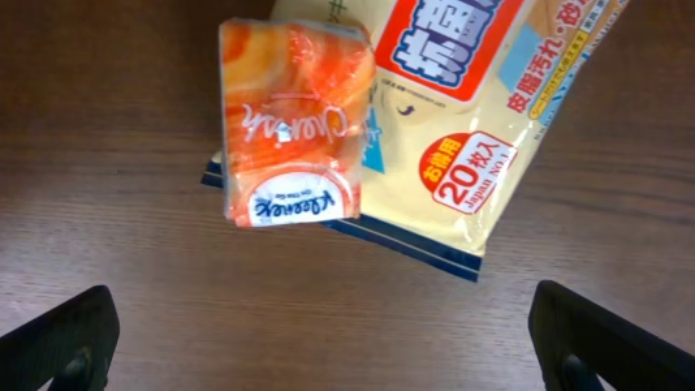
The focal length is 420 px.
Is the gripper going to be short of the small orange packet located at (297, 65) even after moving 10 centimeters in the direction it points?

No

To get the tool pointing straight at the small orange packet, which way do I go and by how much? In cm, please.

Left by 0.9 centimeters; up by 3.7 centimeters

